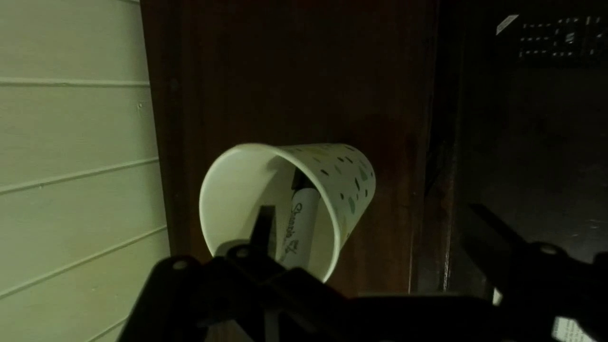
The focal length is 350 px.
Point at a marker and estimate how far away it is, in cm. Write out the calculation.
Position in the image: (300, 223)
Edges: (289, 218), (314, 222)
Size in the image = sqrt((314 - 289)^2 + (222 - 218)^2) = 25 px
True size: about 1.6 cm
Distance from the camera = focal length * true size / size in the image = 350 * 1.6 / 25 = 22.4 cm
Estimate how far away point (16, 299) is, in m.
0.304
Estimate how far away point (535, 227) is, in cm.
44.7
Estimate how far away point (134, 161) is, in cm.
39.3
